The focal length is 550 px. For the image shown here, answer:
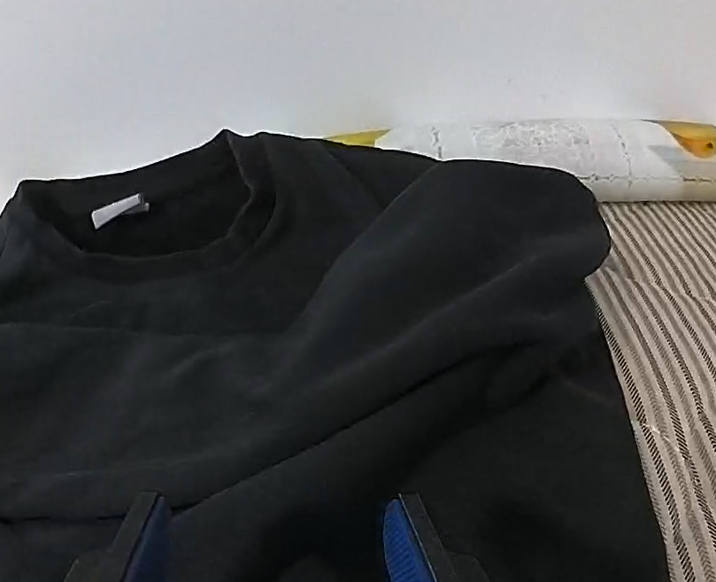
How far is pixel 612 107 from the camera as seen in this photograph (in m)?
0.354

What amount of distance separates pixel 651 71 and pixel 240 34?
291mm

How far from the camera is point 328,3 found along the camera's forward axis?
12.72 inches

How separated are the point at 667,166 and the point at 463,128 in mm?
142

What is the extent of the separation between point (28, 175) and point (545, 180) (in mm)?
372

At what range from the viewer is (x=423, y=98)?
360mm

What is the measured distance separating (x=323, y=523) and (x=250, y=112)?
296 millimetres

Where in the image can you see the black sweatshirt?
[179,384]

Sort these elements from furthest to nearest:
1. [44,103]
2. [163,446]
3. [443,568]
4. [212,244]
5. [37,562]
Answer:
[44,103] → [212,244] → [163,446] → [37,562] → [443,568]

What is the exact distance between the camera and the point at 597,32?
32.6 centimetres

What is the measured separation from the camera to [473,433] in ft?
0.607

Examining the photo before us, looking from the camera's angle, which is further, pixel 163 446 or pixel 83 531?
pixel 163 446

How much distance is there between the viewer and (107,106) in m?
0.356

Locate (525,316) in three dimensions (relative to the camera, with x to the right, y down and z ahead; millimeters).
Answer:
(63, 8, 200)

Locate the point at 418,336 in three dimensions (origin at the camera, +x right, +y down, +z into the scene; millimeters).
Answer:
(21, 15, 189)

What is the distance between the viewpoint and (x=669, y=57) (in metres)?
0.330

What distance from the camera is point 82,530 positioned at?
0.152 metres

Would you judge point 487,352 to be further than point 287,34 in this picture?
No
